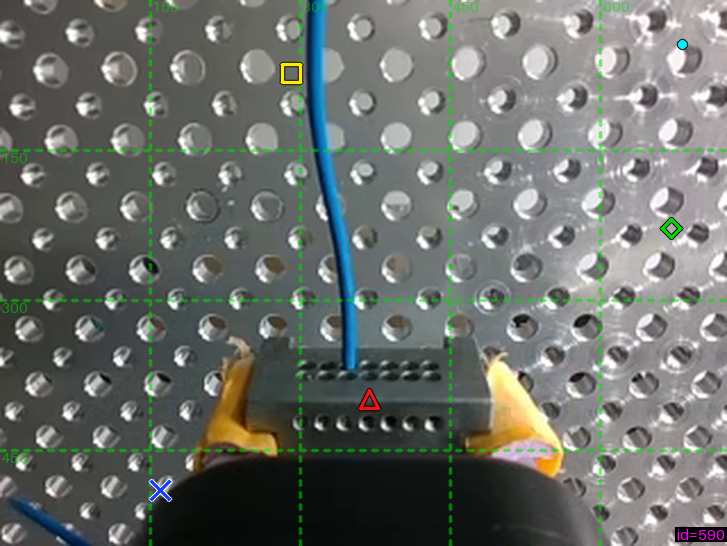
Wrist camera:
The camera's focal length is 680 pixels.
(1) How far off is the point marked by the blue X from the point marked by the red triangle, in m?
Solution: 0.155 m
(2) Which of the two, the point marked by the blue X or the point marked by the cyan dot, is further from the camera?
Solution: the point marked by the blue X
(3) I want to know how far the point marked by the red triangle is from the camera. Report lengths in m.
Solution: 0.115 m
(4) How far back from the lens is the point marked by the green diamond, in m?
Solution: 0.210 m
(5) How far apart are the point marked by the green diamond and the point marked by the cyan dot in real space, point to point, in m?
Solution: 0.053 m
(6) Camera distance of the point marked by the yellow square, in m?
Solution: 0.199 m
